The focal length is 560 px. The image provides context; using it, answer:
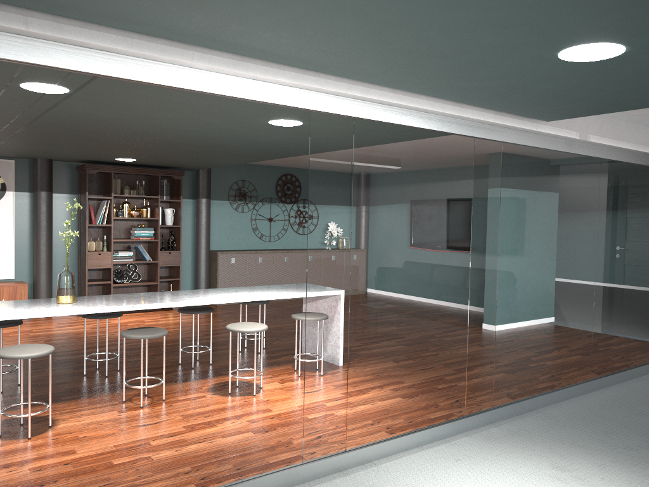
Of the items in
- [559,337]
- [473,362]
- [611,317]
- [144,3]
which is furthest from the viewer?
[611,317]

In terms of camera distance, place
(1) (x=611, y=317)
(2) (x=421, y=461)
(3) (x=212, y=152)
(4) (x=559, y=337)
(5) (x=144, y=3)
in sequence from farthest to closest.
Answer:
1. (3) (x=212, y=152)
2. (1) (x=611, y=317)
3. (4) (x=559, y=337)
4. (2) (x=421, y=461)
5. (5) (x=144, y=3)

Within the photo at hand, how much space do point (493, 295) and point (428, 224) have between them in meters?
0.80

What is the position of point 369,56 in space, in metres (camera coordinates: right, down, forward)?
(0.19, -0.79, 2.39)

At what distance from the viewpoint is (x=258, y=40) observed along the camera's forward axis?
7.24ft

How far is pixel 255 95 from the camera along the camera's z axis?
2579mm

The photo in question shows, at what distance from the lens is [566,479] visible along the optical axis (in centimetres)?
297

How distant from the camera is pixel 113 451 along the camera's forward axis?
3.18m

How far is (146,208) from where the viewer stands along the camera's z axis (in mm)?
7800

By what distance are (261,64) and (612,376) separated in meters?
3.98

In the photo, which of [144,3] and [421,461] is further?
[421,461]

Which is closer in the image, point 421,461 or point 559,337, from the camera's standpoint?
point 421,461

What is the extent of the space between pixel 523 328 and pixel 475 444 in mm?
962

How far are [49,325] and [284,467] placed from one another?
195 inches

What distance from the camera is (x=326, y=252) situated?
9.51ft

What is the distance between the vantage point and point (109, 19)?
200 cm

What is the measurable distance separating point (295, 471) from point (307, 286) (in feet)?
3.03

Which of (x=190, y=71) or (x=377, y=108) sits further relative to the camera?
(x=377, y=108)

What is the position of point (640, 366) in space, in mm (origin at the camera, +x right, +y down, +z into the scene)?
(2822, 1101, 5020)

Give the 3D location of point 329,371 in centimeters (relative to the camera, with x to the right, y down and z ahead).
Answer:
(2, 67, 295)

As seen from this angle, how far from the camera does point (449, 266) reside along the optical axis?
3460mm

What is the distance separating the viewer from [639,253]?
16.2 feet

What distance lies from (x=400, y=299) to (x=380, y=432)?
758mm
